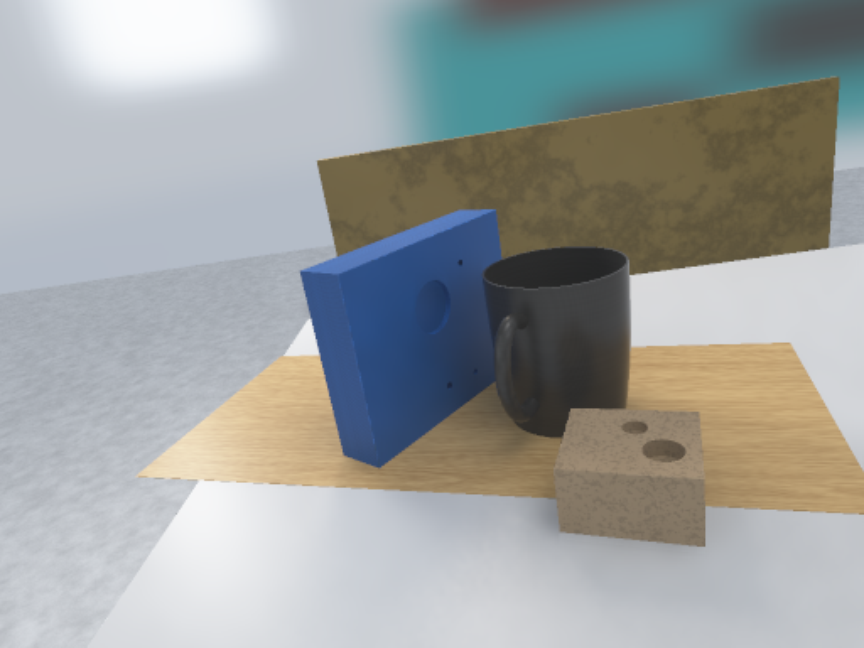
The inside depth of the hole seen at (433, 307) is 0.4 cm.
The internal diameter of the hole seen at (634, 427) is 1.3 cm.
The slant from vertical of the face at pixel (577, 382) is 4°.
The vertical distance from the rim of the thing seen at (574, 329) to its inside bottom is 10.0 cm.
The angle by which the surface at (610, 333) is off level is 88°.
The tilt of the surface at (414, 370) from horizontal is 90°.
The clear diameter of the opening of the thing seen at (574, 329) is 8.9 cm.
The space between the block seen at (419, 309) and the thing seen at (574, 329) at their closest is 2.4 cm.
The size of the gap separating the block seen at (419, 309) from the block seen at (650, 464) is 10.7 cm.
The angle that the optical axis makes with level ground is 20°.
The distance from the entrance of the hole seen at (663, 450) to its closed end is 1.0 cm.
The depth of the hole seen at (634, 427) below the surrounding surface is 0.6 cm.
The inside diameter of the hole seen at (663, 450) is 2.0 cm.
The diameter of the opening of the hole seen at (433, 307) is 3.7 cm.
